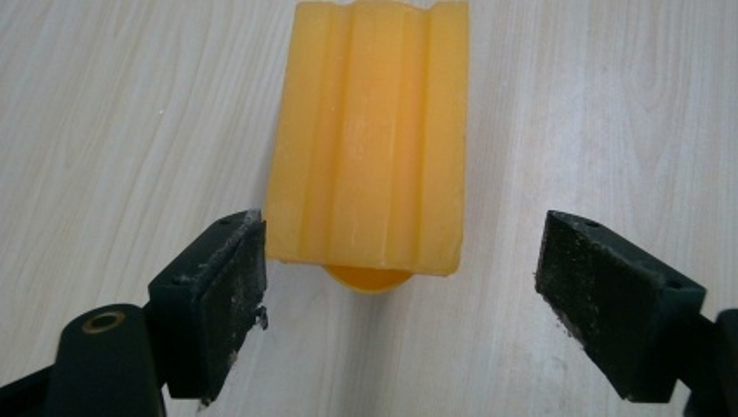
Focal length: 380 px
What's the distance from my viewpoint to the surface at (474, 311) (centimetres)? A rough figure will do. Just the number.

20

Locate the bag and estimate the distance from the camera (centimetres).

not found

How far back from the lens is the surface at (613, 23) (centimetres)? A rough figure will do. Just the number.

23

